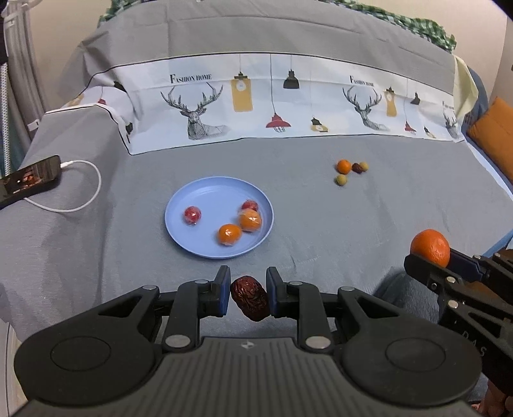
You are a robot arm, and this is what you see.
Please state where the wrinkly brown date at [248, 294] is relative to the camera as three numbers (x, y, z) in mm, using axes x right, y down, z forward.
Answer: (-1, 44, 125)
